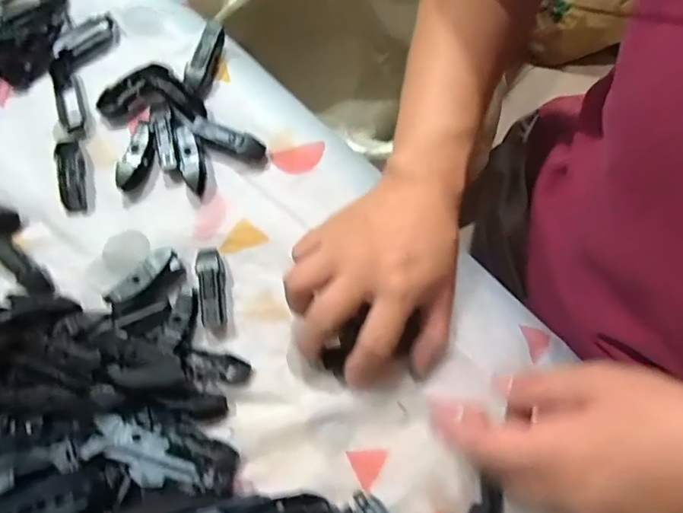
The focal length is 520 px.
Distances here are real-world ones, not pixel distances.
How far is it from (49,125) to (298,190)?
0.626 ft

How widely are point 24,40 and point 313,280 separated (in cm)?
29.5

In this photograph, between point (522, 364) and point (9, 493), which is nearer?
point (9, 493)

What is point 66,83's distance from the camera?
1.291ft

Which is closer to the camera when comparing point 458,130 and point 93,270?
point 458,130

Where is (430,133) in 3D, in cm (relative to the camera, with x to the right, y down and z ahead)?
(5.5, -7.7, 32.8)

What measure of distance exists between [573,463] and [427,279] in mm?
119

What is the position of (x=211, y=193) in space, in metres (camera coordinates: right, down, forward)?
(-0.093, -0.045, 0.375)

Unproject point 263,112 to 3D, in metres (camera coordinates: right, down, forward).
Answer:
(-0.057, -0.106, 0.386)

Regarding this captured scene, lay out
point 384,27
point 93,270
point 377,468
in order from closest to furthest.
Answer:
1. point 377,468
2. point 93,270
3. point 384,27

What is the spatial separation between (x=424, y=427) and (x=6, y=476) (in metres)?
0.23

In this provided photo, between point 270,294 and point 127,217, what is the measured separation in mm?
116

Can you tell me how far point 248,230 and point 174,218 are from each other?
2.09 inches

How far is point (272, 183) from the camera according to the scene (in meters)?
0.37

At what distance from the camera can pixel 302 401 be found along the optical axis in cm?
33.8

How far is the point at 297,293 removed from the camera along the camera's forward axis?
0.31 meters

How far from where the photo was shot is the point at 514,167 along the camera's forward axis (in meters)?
0.46

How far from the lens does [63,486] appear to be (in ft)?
0.92

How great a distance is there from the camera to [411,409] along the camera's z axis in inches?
13.09

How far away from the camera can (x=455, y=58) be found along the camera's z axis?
0.32 m

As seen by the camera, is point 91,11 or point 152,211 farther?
point 91,11

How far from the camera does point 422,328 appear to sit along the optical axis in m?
0.33

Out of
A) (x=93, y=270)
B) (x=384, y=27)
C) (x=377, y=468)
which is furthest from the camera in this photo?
(x=384, y=27)
